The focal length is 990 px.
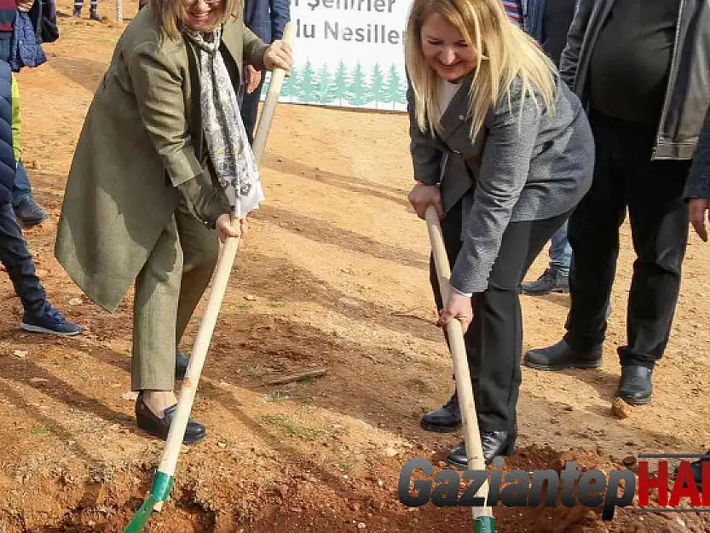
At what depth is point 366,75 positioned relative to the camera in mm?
10663

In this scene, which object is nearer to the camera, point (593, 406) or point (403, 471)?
point (403, 471)

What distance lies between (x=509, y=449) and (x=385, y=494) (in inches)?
22.0

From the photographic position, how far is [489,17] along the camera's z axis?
326 centimetres

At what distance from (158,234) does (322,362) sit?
130 centimetres

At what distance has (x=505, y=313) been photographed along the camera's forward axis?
145 inches

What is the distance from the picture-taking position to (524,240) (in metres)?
3.65

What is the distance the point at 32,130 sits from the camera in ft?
28.4

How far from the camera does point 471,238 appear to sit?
344 cm

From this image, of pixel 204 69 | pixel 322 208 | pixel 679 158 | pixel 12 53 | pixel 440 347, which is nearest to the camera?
pixel 204 69

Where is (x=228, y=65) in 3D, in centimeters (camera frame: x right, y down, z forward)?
(-48, -76, 372)

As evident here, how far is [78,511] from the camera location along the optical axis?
361 cm

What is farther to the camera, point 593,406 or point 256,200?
point 593,406

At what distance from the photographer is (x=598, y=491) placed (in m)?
3.60

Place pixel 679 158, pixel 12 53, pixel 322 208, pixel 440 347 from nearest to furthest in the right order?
pixel 679 158, pixel 440 347, pixel 12 53, pixel 322 208

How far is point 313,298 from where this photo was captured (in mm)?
5534

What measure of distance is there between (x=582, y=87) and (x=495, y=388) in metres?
1.49

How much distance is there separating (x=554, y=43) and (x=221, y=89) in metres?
3.05

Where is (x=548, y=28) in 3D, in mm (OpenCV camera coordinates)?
(1166, -1434, 6024)

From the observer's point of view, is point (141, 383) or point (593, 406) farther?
point (593, 406)

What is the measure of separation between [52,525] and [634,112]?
289 centimetres

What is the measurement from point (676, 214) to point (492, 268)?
115 cm

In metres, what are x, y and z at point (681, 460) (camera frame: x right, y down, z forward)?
(1.31, 0.78, 4.04)
